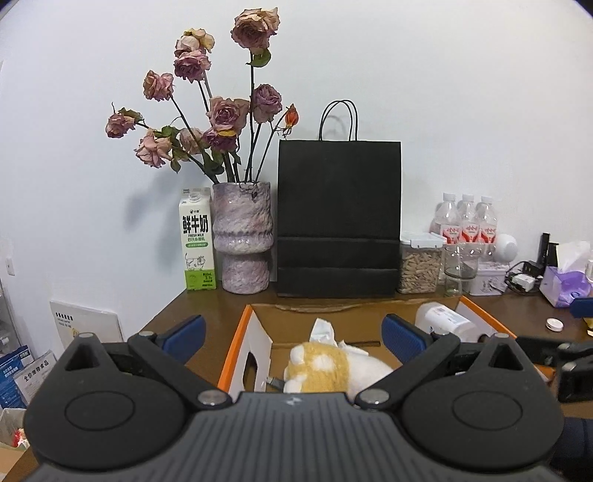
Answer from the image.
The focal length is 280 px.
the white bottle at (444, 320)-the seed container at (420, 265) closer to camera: the white bottle
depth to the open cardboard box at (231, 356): 25.4 cm
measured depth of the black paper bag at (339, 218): 55.2 cm
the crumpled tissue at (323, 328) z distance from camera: 32.3 cm
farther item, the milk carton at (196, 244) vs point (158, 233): point (158, 233)
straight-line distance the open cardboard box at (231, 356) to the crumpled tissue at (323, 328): 11.9 cm
